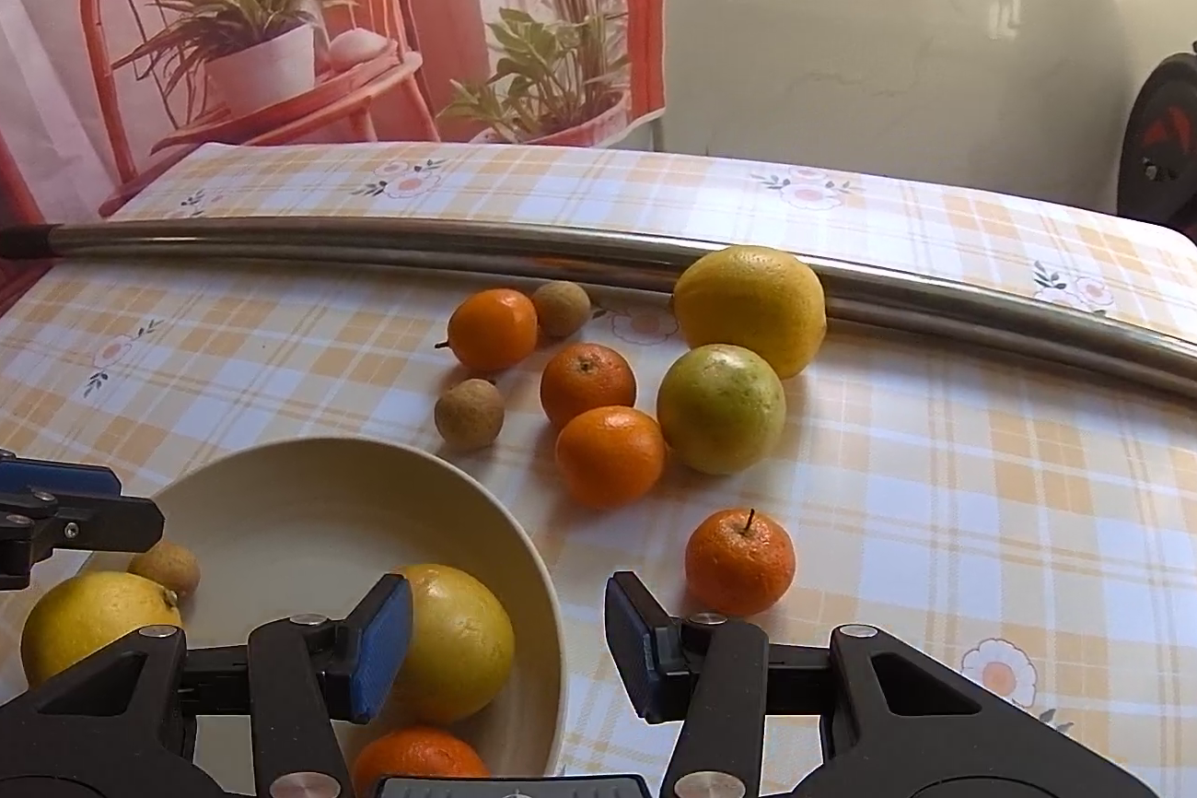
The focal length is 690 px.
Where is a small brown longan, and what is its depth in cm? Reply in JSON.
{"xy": [166, 568], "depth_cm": 23.1}
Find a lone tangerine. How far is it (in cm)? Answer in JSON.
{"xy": [737, 563], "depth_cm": 19.9}
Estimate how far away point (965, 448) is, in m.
0.237
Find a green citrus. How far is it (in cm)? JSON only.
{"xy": [718, 410], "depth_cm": 22.9}
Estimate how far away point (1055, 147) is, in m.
0.976
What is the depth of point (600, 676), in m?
0.208
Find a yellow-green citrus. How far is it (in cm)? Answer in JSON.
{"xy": [452, 639], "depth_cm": 18.0}
